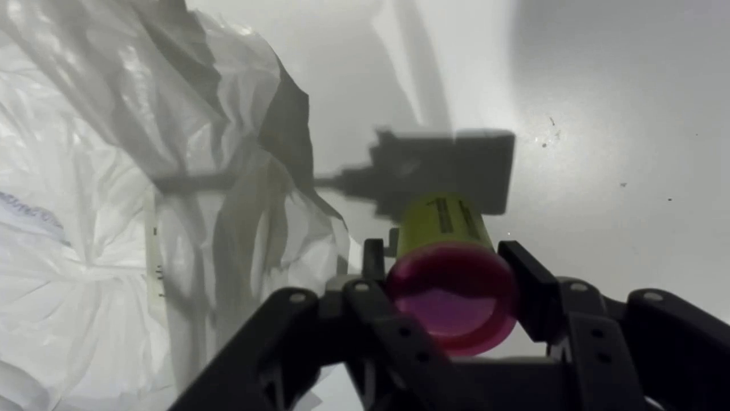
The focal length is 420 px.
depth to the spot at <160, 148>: 20.3cm
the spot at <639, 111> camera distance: 18.4cm
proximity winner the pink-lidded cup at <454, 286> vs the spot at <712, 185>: the pink-lidded cup at <454, 286>
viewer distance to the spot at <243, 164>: 20.6cm
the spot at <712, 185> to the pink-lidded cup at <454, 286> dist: 14.6cm
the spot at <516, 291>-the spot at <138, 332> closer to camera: the spot at <516, 291>
